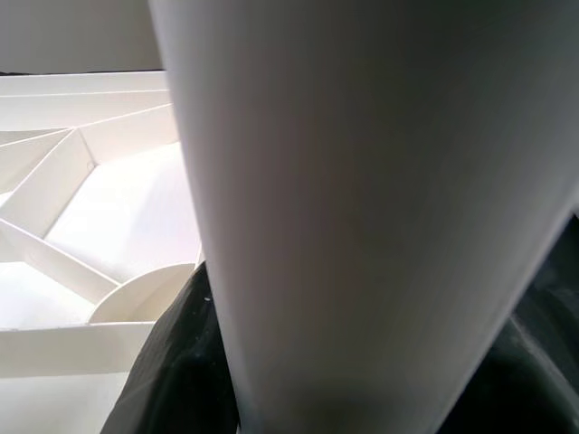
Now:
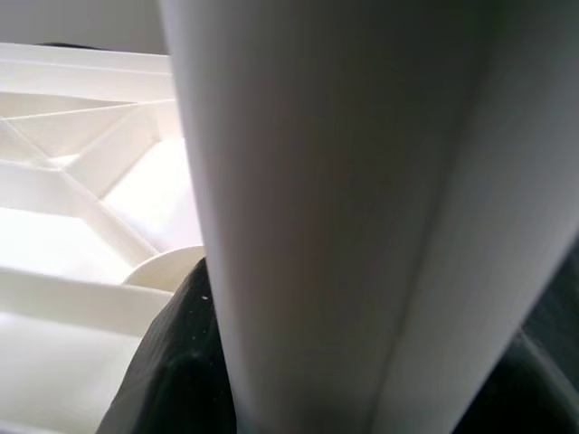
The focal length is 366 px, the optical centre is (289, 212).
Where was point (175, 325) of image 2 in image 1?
on the gripper
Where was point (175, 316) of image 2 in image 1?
on the gripper
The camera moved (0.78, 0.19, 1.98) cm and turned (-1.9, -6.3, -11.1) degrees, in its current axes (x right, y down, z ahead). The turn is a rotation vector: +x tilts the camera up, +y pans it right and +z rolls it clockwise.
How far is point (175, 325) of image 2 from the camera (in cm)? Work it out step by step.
In image 1: it moves with the camera, so can't triangulate
Depth: about 6.1 cm
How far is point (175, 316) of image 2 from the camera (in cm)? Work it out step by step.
In image 1: it moves with the camera, so can't triangulate
Depth: about 6.3 cm
